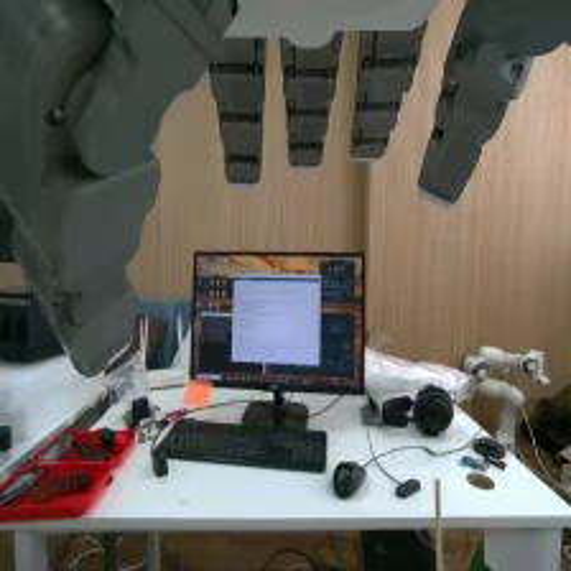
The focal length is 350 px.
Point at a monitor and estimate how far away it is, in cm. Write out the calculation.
Pixel: (281, 325)
Edge pixels: (195, 332), (363, 332)
Apparent size = 363 - 195 = 168 px
Real size ≈ 52.0 cm
Distance = focal length × real size / apparent size = 350 × 52.0 / 168 = 108.3 cm
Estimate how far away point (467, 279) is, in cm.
265.3
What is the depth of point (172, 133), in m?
2.726
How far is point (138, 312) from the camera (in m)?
2.505
